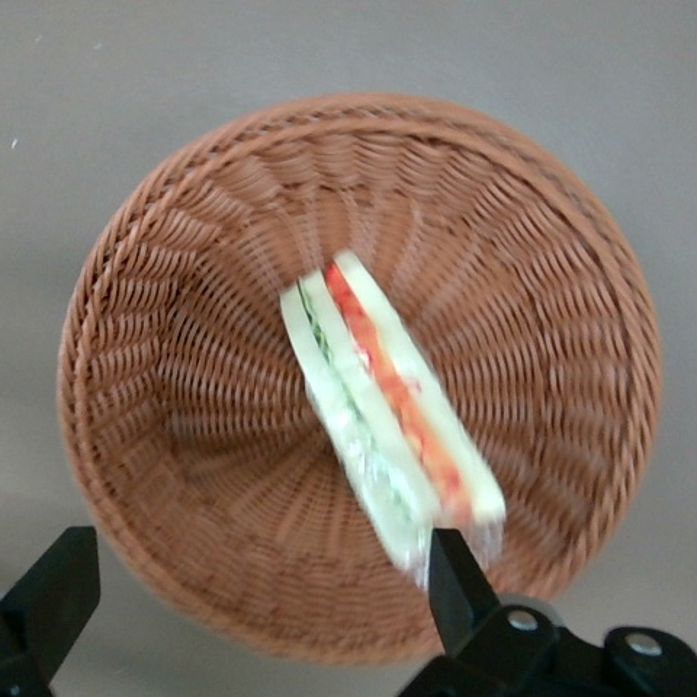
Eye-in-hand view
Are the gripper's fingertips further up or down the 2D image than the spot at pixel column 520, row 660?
up
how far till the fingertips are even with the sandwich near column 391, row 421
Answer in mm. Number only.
73
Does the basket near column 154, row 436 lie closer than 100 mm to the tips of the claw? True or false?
false
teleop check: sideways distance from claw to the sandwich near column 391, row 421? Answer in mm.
46 to the right
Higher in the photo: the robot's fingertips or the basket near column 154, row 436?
the basket near column 154, row 436
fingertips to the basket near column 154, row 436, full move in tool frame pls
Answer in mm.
76 to the left, then 20 down, then 159 forward
